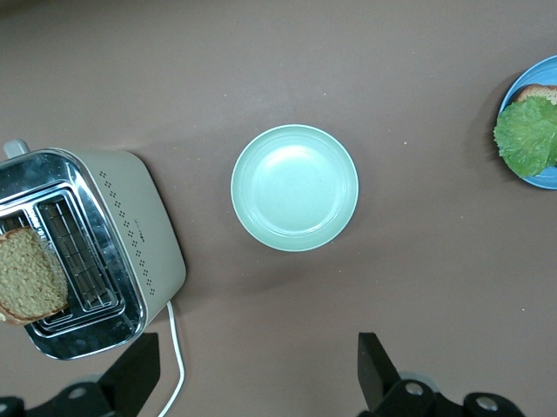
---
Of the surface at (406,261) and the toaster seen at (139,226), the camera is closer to the toaster seen at (139,226).
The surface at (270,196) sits 548 mm from the camera.
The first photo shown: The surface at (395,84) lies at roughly 519 mm from the camera.
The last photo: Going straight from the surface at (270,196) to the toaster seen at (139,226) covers 203 mm.
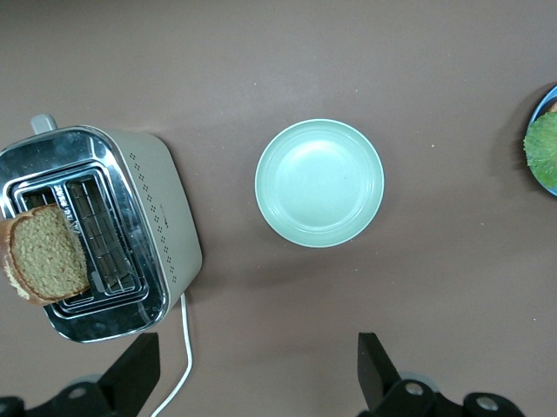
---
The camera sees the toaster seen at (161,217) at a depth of 424 mm.
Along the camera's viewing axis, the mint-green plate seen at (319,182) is 538 mm out.
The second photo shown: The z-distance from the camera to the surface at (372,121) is 525 mm.
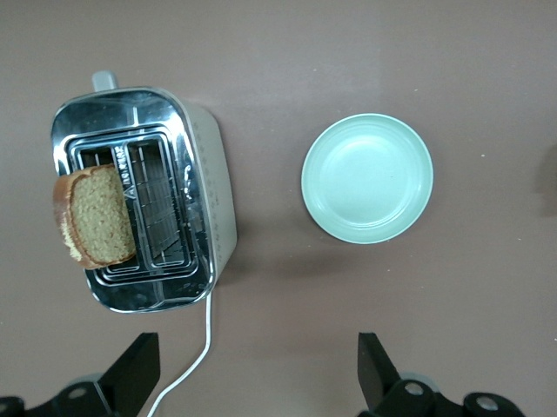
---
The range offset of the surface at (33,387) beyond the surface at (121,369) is 504 mm.
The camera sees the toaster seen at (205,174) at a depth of 383 mm.
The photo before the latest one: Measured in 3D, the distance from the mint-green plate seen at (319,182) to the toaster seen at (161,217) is 247 mm.
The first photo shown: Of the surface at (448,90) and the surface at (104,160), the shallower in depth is the surface at (104,160).
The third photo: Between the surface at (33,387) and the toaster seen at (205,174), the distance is 577 mm.
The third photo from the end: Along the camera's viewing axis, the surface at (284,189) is 546 mm out.
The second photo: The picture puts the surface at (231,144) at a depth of 538 mm.
